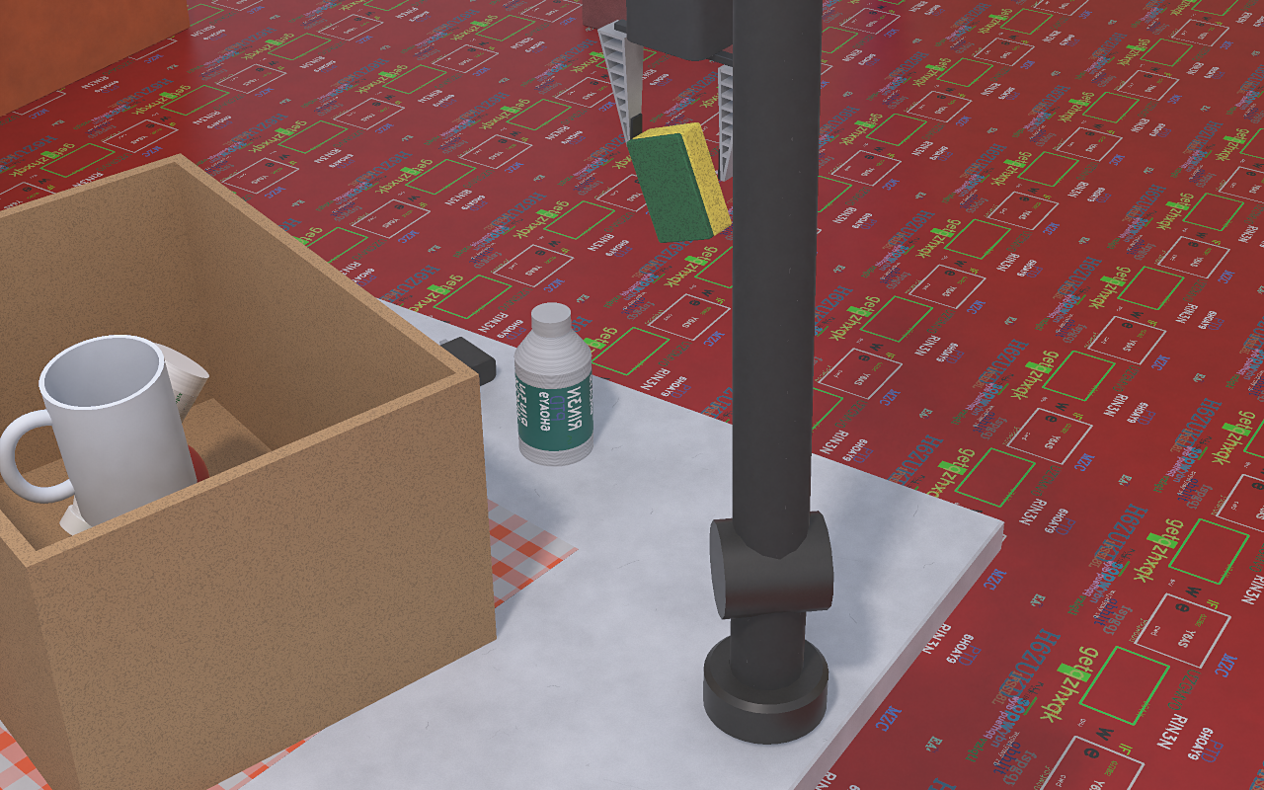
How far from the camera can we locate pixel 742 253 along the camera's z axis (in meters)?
1.06

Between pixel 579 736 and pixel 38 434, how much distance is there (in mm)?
523

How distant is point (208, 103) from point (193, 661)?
250.5 cm

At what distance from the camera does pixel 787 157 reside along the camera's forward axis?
40.08 inches

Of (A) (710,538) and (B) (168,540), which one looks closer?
(B) (168,540)

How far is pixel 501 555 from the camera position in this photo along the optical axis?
4.492 ft

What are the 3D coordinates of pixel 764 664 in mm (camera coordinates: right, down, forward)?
(84, 171, 1185)

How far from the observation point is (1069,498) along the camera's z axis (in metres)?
2.44

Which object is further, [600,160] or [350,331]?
[600,160]

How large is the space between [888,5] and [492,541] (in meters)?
2.68

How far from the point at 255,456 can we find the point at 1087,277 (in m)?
1.77

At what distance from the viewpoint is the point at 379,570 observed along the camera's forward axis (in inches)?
46.84

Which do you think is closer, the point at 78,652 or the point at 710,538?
the point at 78,652

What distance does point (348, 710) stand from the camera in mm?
1228

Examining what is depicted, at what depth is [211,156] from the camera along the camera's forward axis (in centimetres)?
328.6

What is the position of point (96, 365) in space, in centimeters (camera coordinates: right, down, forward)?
(-33.1, -1.8, 115.3)

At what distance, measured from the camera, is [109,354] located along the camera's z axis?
1.15 m
